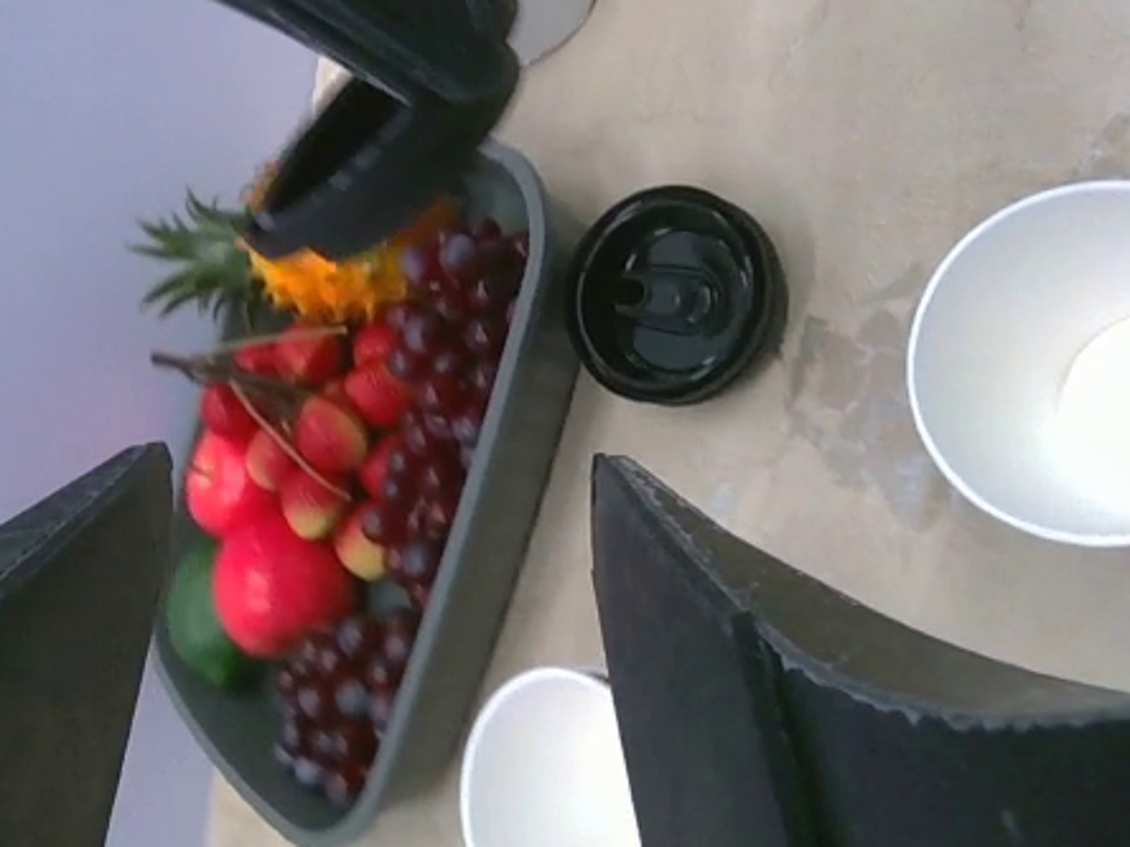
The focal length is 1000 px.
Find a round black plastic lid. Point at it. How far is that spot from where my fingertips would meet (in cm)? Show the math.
Where the fingertips would meet: pixel (378, 484), depth ≈ 14.8 cm
Round black plastic lid: pixel (675, 275), depth ≈ 41.5 cm
Forward = object depth - fingertip depth = 41.5 - 14.8 = 26.7 cm
Right of the fingertips ≈ 10.9 cm
Down from the fingertips ≈ -4.3 cm
Total distance = sqrt(forward^2 + right^2 + down^2) = sqrt(26.7^2 + 10.9^2 + (-4.3)^2) = 29.2 cm
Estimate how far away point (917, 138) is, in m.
0.373
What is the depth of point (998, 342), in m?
0.292
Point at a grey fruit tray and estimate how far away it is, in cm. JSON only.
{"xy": [500, 504], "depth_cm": 44.2}
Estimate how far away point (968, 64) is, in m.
0.365
